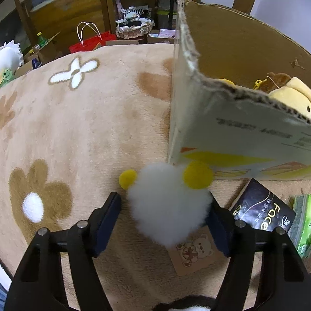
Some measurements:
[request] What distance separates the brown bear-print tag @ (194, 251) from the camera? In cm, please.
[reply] I'd say 10.6 cm.
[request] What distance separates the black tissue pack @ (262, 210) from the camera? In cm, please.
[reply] I'd say 9.3 cm.
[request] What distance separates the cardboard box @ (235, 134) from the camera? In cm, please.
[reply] I'd say 4.7 cm.
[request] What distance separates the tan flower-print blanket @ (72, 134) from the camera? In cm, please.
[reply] I'd say 14.8 cm.
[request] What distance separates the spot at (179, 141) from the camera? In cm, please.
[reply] I'd say 6.3 cm.
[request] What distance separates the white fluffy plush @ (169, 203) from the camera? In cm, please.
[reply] I'd say 7.7 cm.
